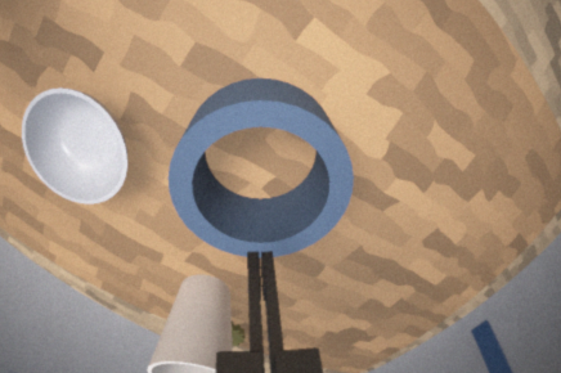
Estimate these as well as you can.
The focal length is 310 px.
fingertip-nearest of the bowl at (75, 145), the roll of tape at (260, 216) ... the roll of tape
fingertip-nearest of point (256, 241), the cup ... point (256, 241)
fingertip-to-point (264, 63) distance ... 4.4 inches
